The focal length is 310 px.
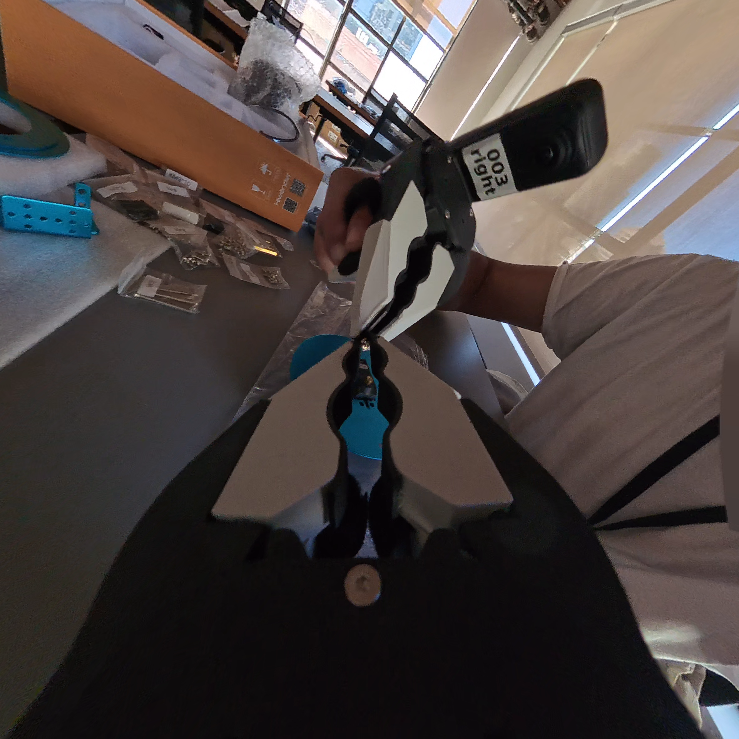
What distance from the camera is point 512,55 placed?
4.683m

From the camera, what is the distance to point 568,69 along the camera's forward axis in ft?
11.580

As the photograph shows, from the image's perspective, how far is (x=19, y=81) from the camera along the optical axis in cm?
28.2

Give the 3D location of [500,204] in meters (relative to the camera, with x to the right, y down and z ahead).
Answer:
(1.510, -1.891, 3.562)

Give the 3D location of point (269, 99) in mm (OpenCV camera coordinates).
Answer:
(-158, -426, 490)

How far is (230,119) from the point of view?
0.330 m

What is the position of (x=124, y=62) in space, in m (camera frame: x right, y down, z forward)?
(-0.226, -0.283, 0.286)

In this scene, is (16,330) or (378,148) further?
(378,148)

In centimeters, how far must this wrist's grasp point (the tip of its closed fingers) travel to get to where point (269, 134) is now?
49.5

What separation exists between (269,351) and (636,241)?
103.06 inches

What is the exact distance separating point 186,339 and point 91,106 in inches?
11.19

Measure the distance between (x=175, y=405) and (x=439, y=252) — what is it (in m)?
0.192

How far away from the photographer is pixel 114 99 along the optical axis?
303mm

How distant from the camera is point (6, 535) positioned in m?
0.121

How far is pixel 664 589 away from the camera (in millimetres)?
294

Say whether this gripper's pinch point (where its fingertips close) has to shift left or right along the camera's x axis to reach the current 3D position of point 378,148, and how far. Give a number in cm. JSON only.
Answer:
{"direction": "right", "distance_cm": 5.6}

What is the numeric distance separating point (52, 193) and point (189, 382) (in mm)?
191

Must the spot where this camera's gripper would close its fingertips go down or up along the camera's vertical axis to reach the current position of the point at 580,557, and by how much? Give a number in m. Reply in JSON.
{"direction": "down", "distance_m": 0.049}

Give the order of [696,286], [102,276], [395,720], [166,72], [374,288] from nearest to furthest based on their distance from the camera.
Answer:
[395,720], [374,288], [102,276], [696,286], [166,72]

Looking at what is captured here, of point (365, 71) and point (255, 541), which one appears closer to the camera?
point (255, 541)

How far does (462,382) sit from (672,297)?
249mm

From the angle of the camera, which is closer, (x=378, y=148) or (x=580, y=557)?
(x=580, y=557)

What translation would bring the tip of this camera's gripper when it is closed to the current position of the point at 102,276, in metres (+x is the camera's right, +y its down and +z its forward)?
(-0.186, -0.051, 0.064)

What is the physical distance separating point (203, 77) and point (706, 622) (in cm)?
86.3

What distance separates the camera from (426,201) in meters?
0.193

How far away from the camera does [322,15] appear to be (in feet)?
14.667

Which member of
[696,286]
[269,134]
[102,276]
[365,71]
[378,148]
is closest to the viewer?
[102,276]
